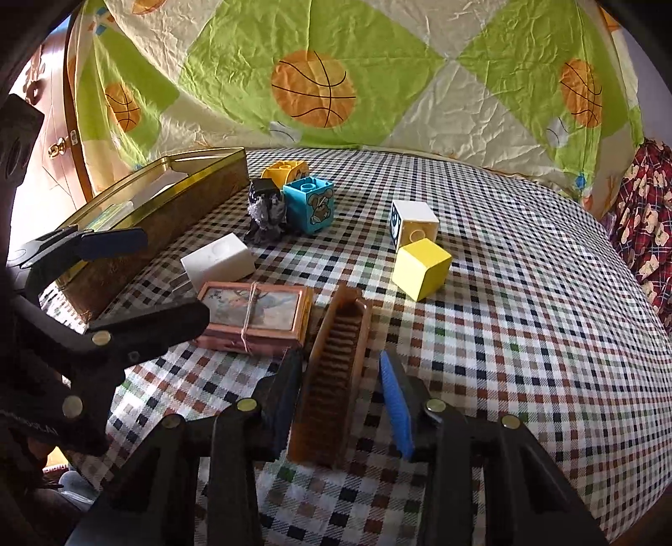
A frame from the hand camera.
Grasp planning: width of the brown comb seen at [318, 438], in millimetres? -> roughly 24 millimetres
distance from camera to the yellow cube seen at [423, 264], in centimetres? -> 14.9 centimetres from the camera.
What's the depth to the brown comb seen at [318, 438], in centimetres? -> It's roughly 9.5 centimetres from the lens.
